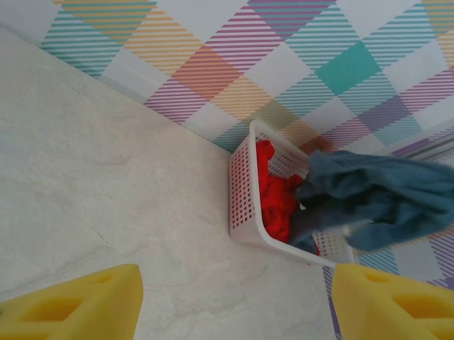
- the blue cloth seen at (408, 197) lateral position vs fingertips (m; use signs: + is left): -0.26
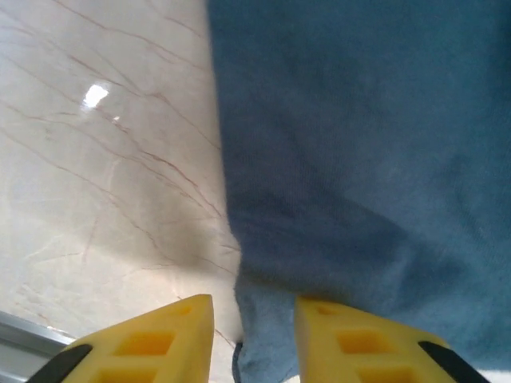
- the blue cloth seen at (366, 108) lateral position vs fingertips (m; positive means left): -0.03
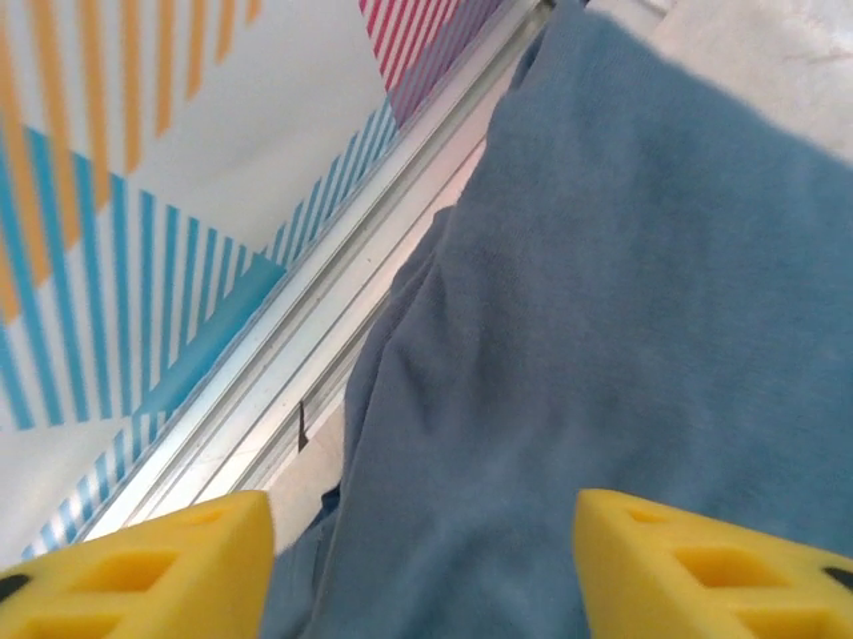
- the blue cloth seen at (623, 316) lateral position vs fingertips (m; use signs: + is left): -0.07
